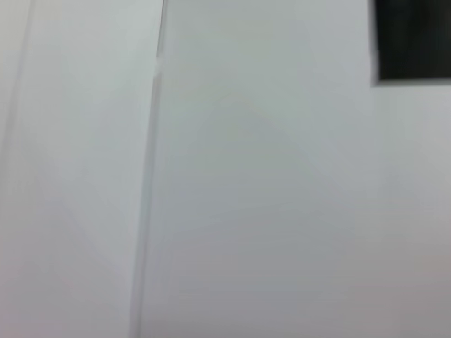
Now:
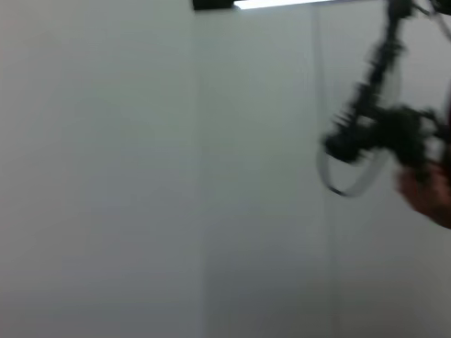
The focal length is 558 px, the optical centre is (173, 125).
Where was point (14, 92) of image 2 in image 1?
[193, 124]
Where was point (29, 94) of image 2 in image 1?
[206, 126]
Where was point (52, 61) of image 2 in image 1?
[230, 98]
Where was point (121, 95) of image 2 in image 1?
[293, 134]
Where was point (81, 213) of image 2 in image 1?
[245, 242]
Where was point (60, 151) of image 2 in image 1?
[229, 180]
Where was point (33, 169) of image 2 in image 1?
[203, 195]
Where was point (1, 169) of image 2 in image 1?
[174, 191]
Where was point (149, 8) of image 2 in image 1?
[327, 55]
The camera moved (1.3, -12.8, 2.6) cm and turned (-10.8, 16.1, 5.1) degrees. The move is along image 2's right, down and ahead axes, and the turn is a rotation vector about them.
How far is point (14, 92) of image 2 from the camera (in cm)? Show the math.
Same point in image 1: (193, 124)
Lens distortion: small
With the camera's turn undone = (193, 124) rotated by (10.8, -16.1, -5.1) degrees = (27, 21)
Shift in y = 21 - 92 = -71 px
Pixels from centre = 21 - 125 = -104 px
Depth = (focal length × move down - pixels from centre × move ahead) / shift = (558 × (-12.8) - (-104) × 2.6) / (-71) = (-7142.4 - (-270.4)) / (-71) = -6872 / (-71) = 96.8 cm
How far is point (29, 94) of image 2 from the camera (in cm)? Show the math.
Same point in image 1: (206, 126)
Lens distortion: small
With the camera's turn undone = (206, 126) rotated by (10.8, -16.1, -5.1) degrees = (41, 22)
Shift in y = 22 - 94 = -72 px
Pixels from centre = 22 - 125 = -103 px
Depth = (focal length × move down - pixels from centre × move ahead) / shift = (558 × (-12.8) - (-103) × 2.6) / (-72) = (-7142.4 - (-267.8)) / (-72) = -6874.6 / (-72) = 95.5 cm
